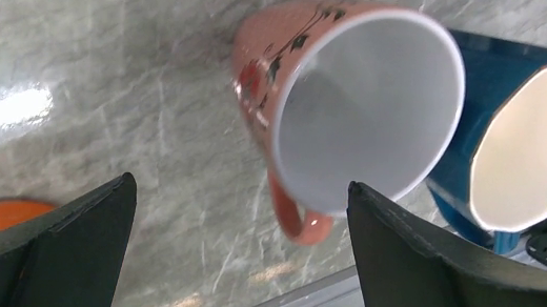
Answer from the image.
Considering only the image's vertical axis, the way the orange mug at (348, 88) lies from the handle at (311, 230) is up.
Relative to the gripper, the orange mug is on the right.
